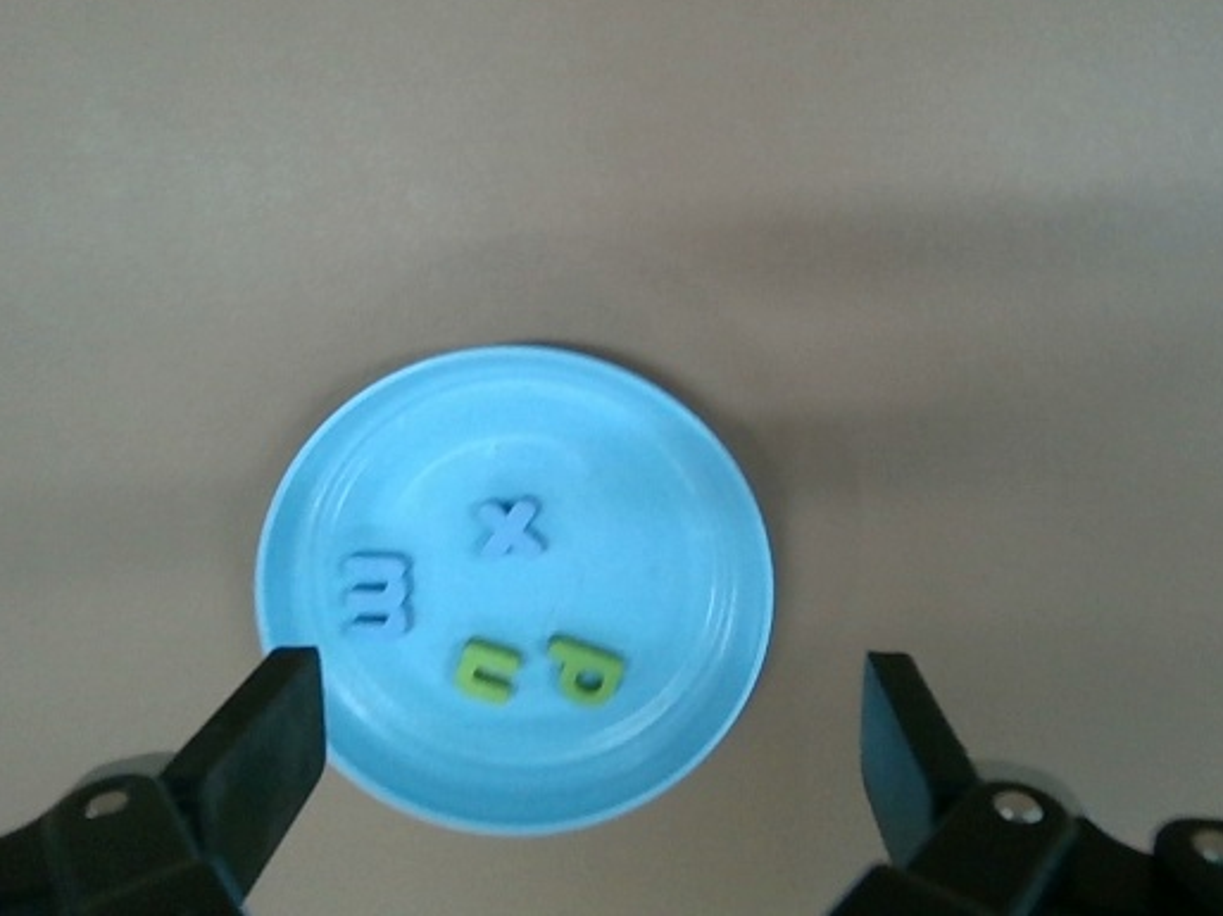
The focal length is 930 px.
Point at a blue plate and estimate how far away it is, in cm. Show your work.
Pixel: (517, 548)
Endpoints: (392, 376), (646, 798)
Apparent size = sqrt((646 - 392)**2 + (798 - 376)**2) = 493 px
True size ~ 19.8 cm
Depth = focal length * true size / apparent size = 930 * 19.8 / 493 = 37.4 cm
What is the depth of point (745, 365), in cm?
37.2
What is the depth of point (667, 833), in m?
0.403
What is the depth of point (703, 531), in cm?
37.6
